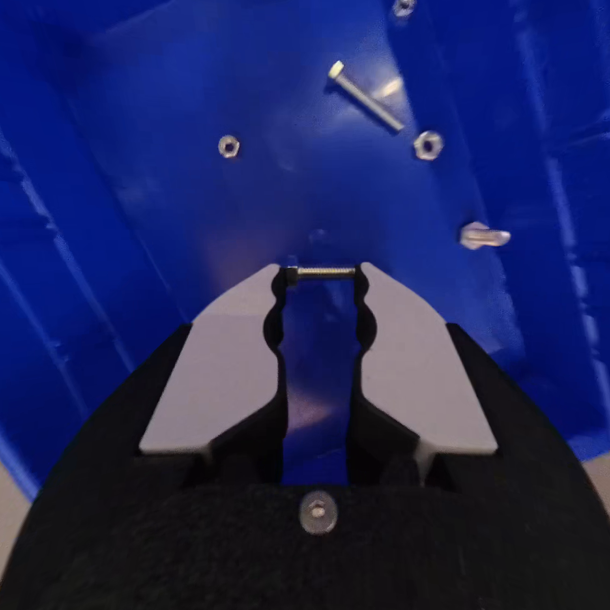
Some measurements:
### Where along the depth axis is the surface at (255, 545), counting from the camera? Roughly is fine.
Approximately 5 cm.

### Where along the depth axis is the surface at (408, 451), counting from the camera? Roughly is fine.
Approximately 6 cm.

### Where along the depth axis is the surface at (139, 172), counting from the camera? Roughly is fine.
Approximately 17 cm.

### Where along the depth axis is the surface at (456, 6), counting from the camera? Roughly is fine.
Approximately 13 cm.

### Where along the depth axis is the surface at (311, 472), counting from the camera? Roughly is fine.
Approximately 21 cm.

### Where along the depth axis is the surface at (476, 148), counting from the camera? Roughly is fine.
Approximately 15 cm.

